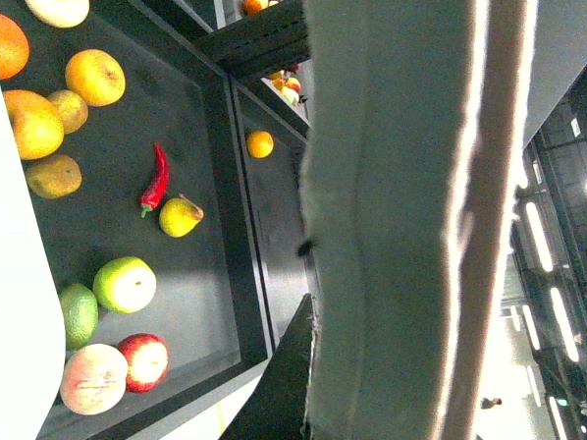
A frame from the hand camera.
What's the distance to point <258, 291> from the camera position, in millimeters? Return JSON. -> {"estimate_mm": 840}
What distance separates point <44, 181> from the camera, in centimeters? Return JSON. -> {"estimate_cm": 47.9}
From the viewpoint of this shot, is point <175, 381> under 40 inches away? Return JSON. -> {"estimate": true}
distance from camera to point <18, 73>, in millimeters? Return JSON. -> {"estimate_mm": 505}
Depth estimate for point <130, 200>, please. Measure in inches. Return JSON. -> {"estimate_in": 25.2}
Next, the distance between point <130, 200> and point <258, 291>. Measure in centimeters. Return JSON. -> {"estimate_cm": 33.5}
